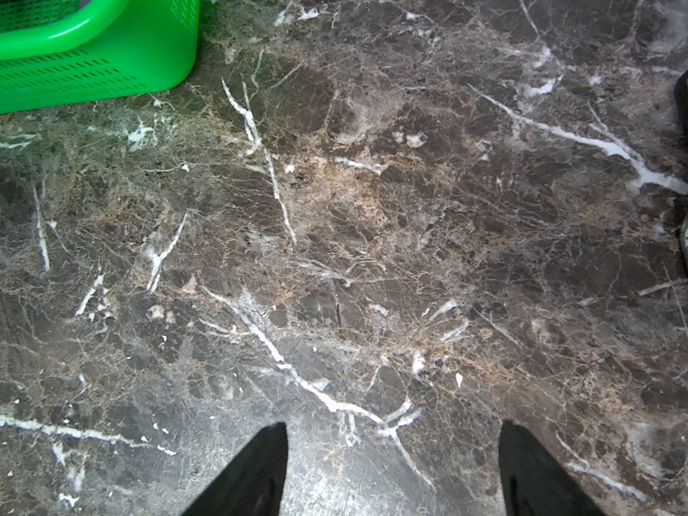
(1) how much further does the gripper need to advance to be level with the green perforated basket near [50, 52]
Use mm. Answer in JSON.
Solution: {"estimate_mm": 210}
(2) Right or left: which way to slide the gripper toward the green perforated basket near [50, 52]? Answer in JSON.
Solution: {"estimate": "left"}
